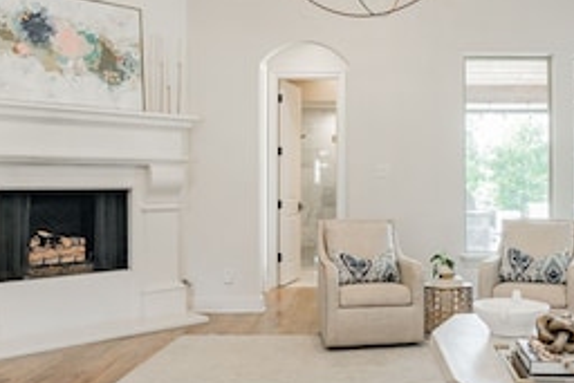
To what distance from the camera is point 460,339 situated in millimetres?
2997

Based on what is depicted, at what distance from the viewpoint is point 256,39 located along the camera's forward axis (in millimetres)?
5745

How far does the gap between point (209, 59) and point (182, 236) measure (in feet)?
5.28

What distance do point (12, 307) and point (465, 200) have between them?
377 cm

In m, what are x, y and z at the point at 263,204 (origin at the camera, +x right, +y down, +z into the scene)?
(-0.18, 0.12, 6.11)

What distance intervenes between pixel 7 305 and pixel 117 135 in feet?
4.86

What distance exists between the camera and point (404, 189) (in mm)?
5689

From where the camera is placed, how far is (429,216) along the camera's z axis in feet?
18.5

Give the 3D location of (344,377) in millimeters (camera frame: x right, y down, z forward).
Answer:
(371, 1132, 3830)

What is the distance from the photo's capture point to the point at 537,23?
544 centimetres

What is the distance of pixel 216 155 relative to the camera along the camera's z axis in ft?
19.1

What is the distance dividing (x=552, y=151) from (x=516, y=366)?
11.8 feet

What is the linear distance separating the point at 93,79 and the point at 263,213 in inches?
74.6

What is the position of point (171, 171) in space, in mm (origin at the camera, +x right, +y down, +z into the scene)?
(-943, -181, 5576)

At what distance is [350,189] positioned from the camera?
5781 millimetres

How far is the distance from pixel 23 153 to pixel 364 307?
270 centimetres

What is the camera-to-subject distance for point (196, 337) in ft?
16.2

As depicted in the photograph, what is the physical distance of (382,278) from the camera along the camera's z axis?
4.68 m
